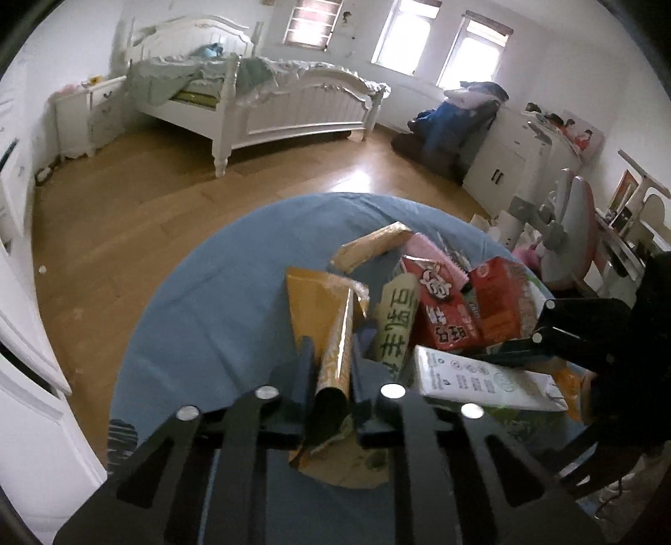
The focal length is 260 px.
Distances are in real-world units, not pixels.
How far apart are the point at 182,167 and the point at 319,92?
3.474 ft

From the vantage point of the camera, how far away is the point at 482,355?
0.138 meters

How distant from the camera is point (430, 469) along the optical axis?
0.146 ft

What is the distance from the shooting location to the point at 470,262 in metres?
0.284

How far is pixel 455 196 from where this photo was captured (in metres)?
2.132

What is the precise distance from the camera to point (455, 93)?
191.8 cm

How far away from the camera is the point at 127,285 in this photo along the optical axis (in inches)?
28.54

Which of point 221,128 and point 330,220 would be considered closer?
point 330,220

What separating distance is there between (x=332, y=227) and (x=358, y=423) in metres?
0.197

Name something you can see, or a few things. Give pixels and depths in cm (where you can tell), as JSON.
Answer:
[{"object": "white bed", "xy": [260, 105], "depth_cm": 116.6}, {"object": "gold wrapper", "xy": [371, 247], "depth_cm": 22.7}, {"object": "round blue table", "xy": [218, 318], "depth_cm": 14.9}, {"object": "pink packet", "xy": [432, 251], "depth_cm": 23.0}, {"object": "pale green packet", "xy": [396, 323], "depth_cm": 15.9}, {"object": "yellow-gold snack wrapper", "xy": [331, 318]}]

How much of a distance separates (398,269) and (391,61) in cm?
392.9

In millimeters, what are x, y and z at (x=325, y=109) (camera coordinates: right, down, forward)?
(-35, -1317, 1683)

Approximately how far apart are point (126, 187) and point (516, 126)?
10.174 ft

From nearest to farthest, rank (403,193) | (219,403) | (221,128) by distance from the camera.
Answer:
(219,403)
(221,128)
(403,193)

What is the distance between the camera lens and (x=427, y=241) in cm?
24.1

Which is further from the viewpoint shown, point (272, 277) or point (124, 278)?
point (124, 278)

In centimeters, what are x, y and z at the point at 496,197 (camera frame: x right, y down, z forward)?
(160.3, -79.8, 203.0)

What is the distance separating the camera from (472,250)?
0.994 ft
